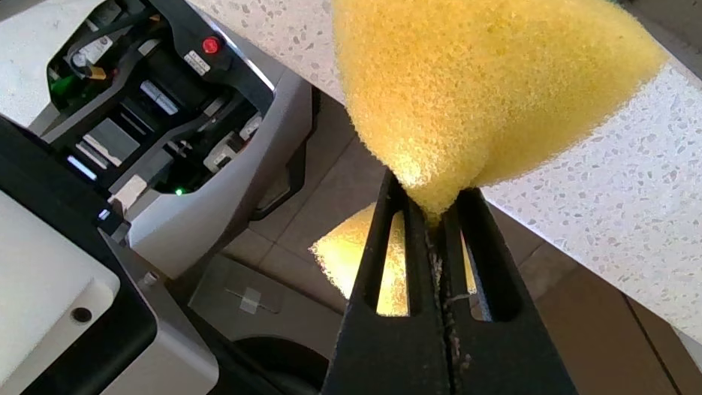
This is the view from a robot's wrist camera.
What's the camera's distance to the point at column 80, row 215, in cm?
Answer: 37.8 cm
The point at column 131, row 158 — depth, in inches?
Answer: 38.4 in
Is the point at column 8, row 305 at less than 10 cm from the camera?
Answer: No
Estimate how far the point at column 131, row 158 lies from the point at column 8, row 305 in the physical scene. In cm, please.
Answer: 77.9 cm
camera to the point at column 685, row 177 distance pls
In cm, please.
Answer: 22.8 cm
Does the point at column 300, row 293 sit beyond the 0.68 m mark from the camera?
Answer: Yes
